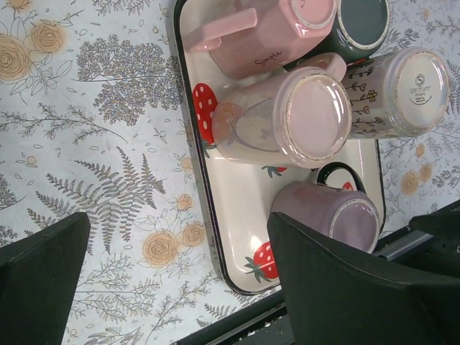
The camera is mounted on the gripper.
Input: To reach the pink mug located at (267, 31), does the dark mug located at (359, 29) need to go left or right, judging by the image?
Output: Left.
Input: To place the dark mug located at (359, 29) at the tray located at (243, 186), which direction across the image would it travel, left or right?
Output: Left.
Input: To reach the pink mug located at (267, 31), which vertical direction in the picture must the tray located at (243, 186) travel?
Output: Up.
